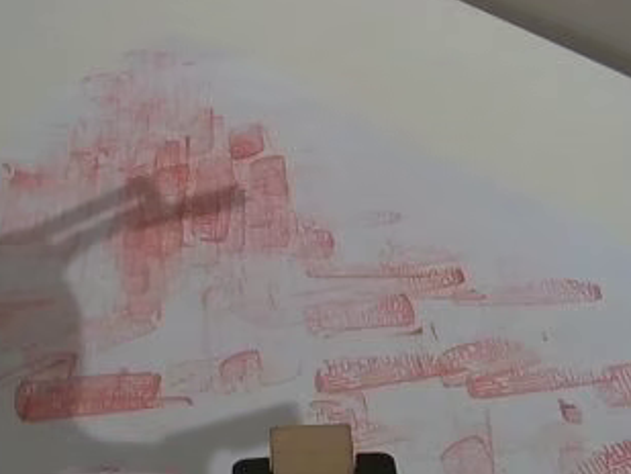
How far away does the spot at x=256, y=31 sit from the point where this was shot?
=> approx. 30.0 cm
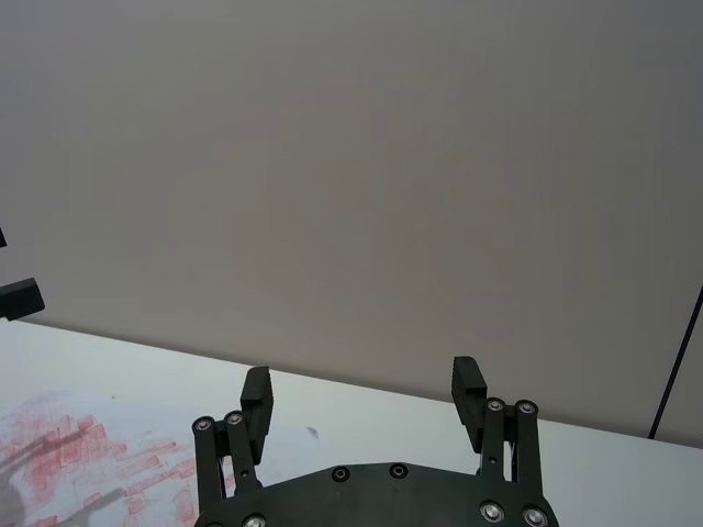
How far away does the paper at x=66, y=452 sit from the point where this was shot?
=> approx. 36.2 cm
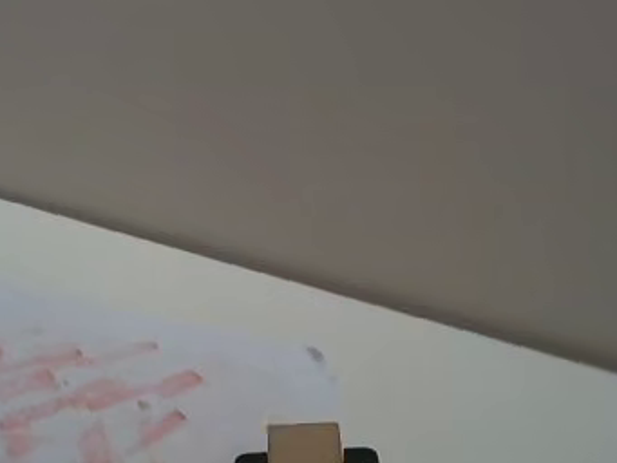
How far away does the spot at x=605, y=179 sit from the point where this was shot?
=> approx. 30.6 cm
